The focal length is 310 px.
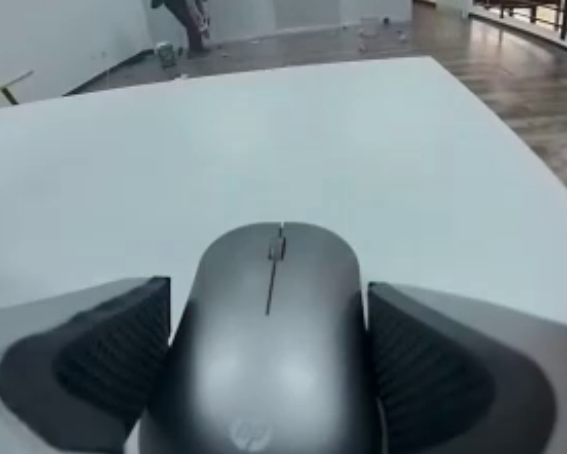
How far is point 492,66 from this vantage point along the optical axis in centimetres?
205.9

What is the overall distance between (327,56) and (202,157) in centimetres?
306.4

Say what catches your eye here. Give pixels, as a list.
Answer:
- dark grey computer mouse (261, 387)

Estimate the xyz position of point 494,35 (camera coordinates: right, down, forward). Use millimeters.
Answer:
(2418, -1975, 2695)

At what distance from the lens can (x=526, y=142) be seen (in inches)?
52.27

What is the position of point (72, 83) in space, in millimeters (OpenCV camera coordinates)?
(-2470, -1549, 2912)

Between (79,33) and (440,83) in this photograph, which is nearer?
(440,83)

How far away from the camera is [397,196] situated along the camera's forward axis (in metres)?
0.177

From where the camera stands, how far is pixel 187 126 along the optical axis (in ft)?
0.877

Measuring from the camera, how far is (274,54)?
122.72 inches

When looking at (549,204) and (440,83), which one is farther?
(440,83)

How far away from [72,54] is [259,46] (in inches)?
91.80

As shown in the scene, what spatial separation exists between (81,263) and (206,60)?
3823mm

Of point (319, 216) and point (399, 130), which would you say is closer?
point (319, 216)

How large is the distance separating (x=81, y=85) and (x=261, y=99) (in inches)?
154.99

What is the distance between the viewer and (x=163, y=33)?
12.967 ft

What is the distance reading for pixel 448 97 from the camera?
25.2 cm

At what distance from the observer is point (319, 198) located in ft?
0.601
